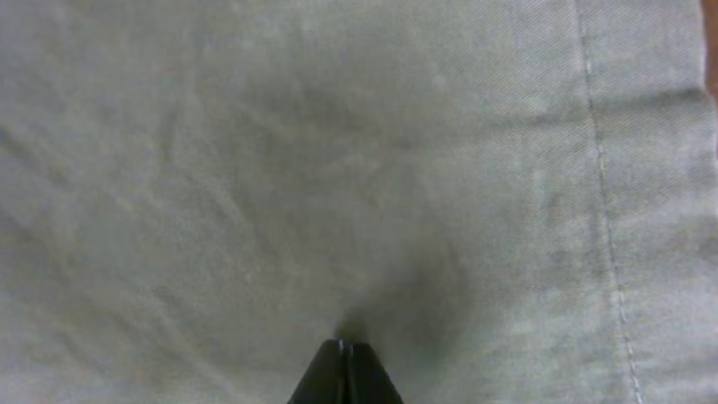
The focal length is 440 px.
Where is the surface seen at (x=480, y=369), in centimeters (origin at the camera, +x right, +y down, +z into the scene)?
(2.6, 3.6, 9.4)

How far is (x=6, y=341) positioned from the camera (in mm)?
117

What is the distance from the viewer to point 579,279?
0.09 m

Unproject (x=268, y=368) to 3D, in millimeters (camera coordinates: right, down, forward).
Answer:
(-22, 40, 103)

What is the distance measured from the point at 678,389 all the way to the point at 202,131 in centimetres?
11.2

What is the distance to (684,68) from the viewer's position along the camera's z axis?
0.259 ft

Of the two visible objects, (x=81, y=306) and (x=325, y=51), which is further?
(x=81, y=306)

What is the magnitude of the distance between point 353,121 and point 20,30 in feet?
0.28

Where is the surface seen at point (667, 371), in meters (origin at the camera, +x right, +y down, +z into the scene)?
(0.061, 0.033, 0.087)

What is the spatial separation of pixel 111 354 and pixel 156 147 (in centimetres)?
5.7

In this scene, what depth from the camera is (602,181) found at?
0.08 meters

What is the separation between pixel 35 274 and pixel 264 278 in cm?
6.5

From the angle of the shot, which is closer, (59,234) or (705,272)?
(705,272)

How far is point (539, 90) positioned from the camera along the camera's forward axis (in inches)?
3.30

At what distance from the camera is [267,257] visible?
9.9cm

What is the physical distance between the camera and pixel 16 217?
0.362 feet

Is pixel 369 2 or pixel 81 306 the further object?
pixel 81 306

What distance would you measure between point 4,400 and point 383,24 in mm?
145

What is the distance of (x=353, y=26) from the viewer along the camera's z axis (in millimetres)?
88

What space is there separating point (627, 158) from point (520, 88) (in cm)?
2.4

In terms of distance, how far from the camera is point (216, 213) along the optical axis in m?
0.10
